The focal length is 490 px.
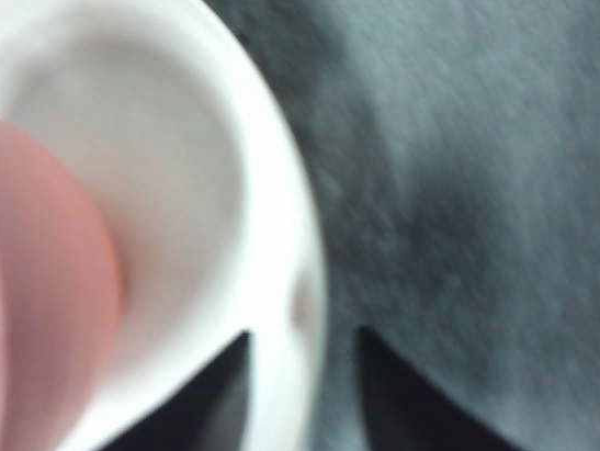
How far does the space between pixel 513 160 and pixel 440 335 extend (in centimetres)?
4.6

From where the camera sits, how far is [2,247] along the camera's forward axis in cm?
11.3

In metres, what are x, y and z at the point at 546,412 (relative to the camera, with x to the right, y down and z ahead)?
(0.056, 0.043, 0.113)

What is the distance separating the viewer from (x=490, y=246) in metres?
0.119

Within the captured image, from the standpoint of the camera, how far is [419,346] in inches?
4.92

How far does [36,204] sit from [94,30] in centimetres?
6.9

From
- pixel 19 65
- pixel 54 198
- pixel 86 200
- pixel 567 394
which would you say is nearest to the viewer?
pixel 567 394

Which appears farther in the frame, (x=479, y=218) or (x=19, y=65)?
(x=19, y=65)

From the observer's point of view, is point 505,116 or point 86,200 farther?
point 86,200

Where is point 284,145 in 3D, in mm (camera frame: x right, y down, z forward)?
(-4, -22, 136)

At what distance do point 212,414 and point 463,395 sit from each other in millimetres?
66

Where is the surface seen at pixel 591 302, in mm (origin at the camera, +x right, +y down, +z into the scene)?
(65, 17, 110)

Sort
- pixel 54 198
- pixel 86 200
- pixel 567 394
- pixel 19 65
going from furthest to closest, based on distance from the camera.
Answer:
pixel 19 65 → pixel 86 200 → pixel 54 198 → pixel 567 394

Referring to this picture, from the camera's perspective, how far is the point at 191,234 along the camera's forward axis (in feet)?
0.502

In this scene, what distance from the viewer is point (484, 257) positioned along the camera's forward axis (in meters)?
0.119

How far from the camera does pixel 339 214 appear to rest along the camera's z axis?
0.134 m

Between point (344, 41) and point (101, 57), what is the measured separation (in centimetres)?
8.4

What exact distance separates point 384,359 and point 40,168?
10.6 centimetres

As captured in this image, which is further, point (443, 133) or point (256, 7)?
point (256, 7)

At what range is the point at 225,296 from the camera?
0.483 ft

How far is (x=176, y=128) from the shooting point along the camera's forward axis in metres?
0.155

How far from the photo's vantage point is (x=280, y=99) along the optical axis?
143mm
